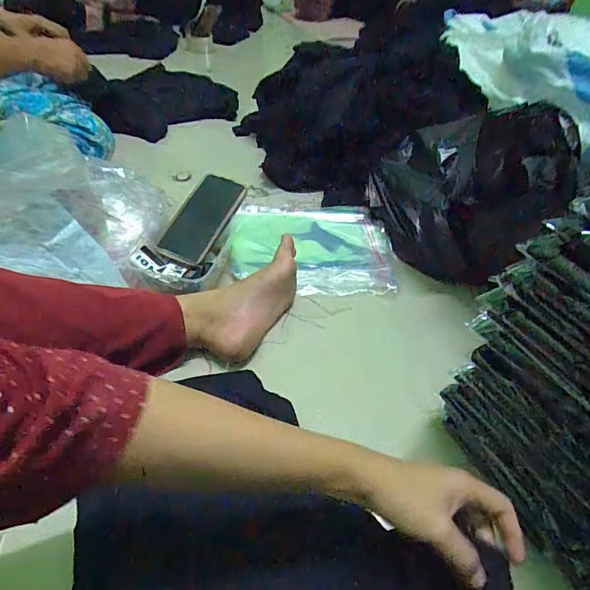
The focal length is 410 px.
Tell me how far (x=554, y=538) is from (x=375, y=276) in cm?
40.7

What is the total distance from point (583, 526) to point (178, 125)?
3.619ft

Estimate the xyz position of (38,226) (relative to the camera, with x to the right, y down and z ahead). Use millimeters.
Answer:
(-331, -88, 527)

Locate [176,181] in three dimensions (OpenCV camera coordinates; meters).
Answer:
(-0.255, -0.244, 0.879)

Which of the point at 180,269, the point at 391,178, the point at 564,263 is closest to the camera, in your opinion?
the point at 564,263

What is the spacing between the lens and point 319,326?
1.984ft

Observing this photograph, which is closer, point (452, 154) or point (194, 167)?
point (452, 154)

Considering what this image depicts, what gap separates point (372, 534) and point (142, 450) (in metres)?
0.242

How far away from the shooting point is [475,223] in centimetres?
59.4

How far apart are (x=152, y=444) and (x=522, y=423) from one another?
1.040 ft

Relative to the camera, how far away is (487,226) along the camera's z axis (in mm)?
588

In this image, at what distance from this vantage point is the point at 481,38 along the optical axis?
115.3 cm

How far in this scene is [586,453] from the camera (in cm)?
32.4

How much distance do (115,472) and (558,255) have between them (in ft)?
1.087

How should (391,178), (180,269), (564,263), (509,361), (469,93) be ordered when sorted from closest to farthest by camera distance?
(564,263)
(509,361)
(180,269)
(391,178)
(469,93)

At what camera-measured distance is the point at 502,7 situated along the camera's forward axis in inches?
50.73

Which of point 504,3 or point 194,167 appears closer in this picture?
point 194,167

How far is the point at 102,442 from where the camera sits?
24.8 centimetres

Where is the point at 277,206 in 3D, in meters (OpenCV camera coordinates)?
(-0.035, -0.175, 0.807)

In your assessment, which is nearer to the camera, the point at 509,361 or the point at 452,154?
the point at 509,361

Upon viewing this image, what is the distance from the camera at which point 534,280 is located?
0.306 meters

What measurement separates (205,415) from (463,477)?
0.201 m

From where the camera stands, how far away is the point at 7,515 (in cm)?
25.1
